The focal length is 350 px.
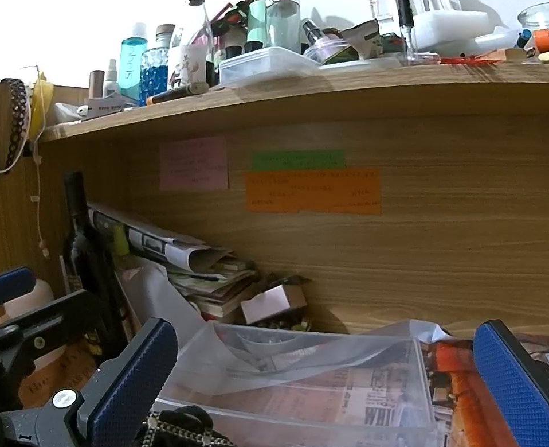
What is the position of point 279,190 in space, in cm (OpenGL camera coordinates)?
(0.7, 4.9, -52.7)

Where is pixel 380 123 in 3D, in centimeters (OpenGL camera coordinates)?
(13.9, 13.5, -44.5)

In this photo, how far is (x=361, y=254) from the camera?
0.491m

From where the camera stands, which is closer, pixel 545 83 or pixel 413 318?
pixel 545 83

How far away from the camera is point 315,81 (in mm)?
258

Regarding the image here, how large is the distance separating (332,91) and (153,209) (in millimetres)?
476

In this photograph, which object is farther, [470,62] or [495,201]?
[495,201]

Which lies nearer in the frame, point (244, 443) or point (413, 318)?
point (244, 443)

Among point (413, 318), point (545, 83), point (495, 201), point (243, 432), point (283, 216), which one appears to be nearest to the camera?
point (545, 83)

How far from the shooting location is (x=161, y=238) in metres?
0.470

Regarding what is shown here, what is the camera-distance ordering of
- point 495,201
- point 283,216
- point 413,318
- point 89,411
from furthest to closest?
point 283,216
point 413,318
point 495,201
point 89,411

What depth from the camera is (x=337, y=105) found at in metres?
0.329

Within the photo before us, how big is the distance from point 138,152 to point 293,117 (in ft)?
1.170

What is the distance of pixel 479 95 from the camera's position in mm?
252

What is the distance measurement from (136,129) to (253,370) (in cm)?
34.6

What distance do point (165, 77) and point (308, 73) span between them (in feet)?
0.658

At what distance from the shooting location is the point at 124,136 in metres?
0.494

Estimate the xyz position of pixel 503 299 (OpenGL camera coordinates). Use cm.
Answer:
(31.5, -10.7, -41.0)

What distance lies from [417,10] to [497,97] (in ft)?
0.612

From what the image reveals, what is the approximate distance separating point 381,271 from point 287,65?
331 millimetres

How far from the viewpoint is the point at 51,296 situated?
1.401ft

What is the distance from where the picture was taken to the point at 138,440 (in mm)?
241

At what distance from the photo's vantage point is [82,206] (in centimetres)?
42.4
